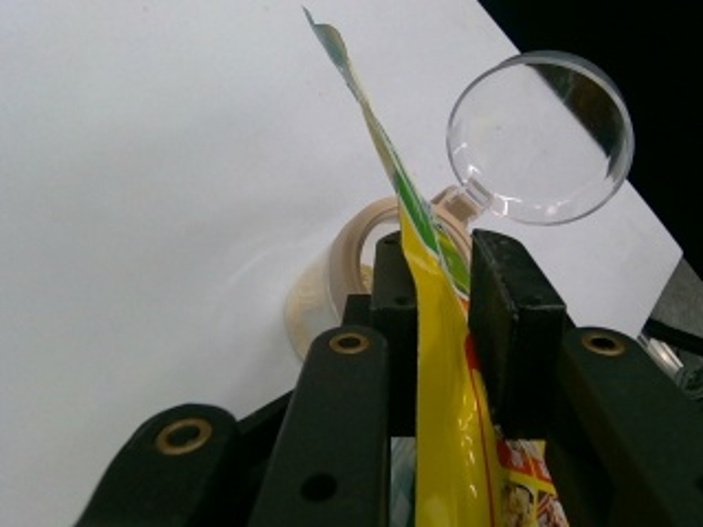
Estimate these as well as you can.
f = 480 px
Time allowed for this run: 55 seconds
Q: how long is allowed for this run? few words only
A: 55 seconds
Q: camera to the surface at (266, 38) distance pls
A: I'd estimate 14.0 in.
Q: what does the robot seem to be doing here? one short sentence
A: It seems to be moving a yellow packet near an open container, maybe to put it in or pour it out.
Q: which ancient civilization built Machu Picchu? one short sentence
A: The Inca built Machu Picchu.
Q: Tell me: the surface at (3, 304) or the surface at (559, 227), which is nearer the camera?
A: It looks like the surface at (3, 304) is nearer.
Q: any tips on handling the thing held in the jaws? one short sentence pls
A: Grip it firmly enough not to slip, but don't squeeze so hard that the thin wrapper tears.
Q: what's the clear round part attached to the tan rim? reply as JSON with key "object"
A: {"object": "lid"}
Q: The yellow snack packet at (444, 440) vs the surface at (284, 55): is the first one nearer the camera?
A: yes
